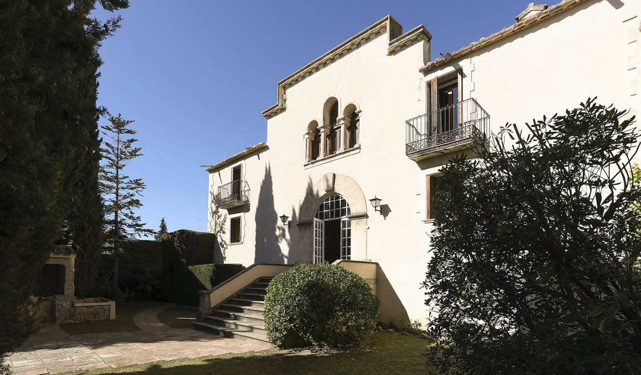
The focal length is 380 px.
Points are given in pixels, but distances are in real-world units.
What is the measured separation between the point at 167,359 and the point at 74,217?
25.7 feet

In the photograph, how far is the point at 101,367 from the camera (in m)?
6.90

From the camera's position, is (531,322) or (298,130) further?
(298,130)

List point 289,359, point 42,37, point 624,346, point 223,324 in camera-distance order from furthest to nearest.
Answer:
1. point 223,324
2. point 289,359
3. point 42,37
4. point 624,346

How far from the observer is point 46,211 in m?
4.12

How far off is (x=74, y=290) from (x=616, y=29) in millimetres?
16458

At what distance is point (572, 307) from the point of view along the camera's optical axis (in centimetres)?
240

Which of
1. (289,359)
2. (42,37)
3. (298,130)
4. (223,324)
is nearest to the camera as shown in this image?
(42,37)

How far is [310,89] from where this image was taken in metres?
14.8

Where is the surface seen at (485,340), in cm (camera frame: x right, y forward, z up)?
(133, 310, -124)

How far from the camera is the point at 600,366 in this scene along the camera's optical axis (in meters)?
2.28

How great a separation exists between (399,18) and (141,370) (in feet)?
37.9

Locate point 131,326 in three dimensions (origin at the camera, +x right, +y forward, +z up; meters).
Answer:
(-5.70, 11.59, -4.19)

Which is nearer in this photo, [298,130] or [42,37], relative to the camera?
[42,37]

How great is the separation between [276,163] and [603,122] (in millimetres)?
13820

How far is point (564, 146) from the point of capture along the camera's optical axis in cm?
284

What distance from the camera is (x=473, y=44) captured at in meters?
9.95

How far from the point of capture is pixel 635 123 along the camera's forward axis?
7.63 metres

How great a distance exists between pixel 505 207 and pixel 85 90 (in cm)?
1338

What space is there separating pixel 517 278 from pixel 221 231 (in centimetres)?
1737

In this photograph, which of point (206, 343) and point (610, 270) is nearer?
point (610, 270)

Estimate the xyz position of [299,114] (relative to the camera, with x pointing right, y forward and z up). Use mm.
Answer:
(-836, 15180, 2867)

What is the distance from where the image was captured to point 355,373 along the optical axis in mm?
6395
